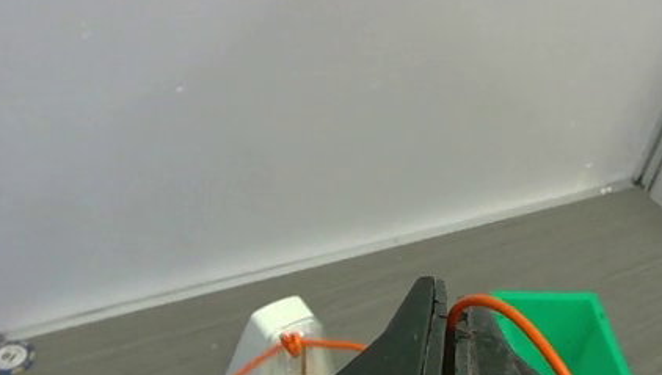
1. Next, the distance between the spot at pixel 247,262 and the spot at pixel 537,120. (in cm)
40.3 centimeters
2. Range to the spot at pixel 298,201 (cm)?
77.1 centimeters
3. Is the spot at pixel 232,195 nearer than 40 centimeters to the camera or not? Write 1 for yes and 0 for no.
0
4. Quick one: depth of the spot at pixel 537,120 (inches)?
33.7 inches
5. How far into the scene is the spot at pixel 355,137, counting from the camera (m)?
0.750 meters
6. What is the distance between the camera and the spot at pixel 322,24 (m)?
0.654 meters
